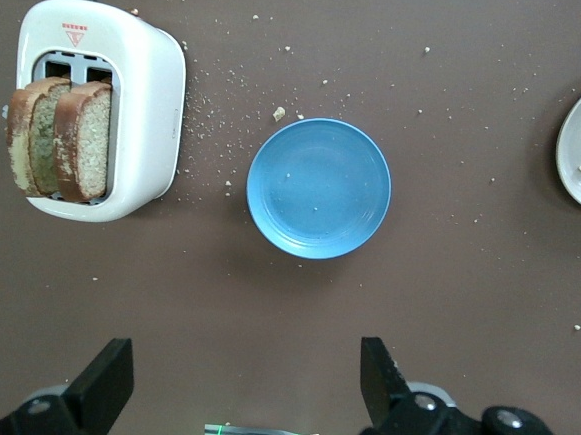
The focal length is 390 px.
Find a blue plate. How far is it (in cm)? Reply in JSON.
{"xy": [319, 182], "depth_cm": 54.8}
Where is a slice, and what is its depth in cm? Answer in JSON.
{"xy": [83, 110], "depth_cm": 32.5}
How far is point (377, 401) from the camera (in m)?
0.124
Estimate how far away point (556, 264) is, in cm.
57.0
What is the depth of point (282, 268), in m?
0.586
